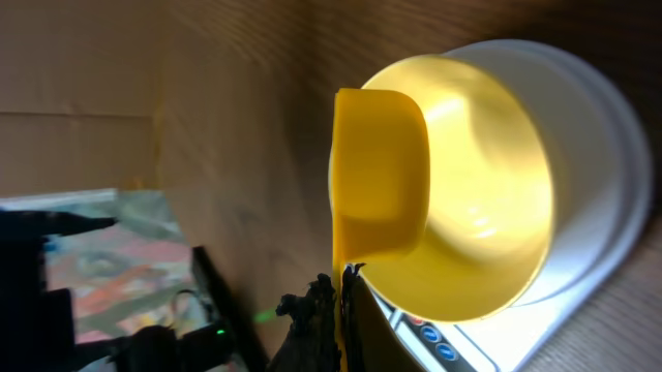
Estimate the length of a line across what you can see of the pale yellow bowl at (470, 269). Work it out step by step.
Real span ≈ 10.5 cm
Edge pixels: (457, 321), (459, 61)
Span in the image = √((459 - 457)² + (321 - 61)²) = 260 px
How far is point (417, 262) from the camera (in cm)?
18.6
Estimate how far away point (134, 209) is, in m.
0.94
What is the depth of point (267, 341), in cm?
47.4
